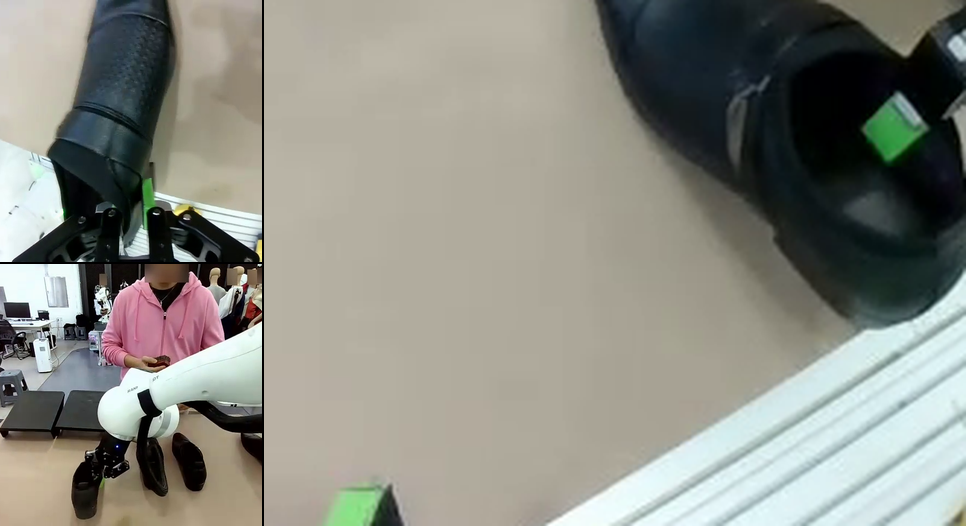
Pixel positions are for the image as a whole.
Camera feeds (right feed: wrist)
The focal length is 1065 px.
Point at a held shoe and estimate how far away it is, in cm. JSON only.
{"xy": [768, 92], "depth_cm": 45.8}
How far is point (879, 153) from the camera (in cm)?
46.9
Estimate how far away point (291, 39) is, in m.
0.505
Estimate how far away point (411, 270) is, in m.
0.495
